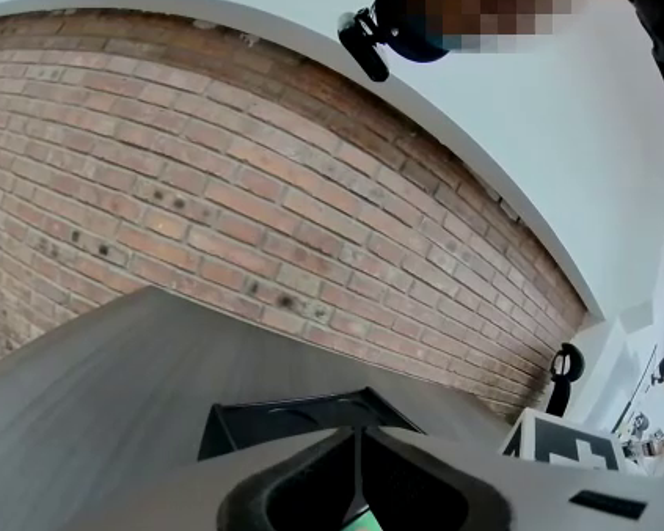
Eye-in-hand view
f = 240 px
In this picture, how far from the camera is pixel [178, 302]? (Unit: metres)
0.508 metres
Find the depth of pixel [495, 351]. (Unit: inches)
30.5 inches
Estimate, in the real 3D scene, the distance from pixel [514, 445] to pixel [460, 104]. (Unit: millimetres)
680 millimetres
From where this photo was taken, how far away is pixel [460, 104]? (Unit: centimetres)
49.3 centimetres
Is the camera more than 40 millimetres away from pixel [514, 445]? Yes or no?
Yes
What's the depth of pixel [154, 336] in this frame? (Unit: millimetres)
342 millimetres
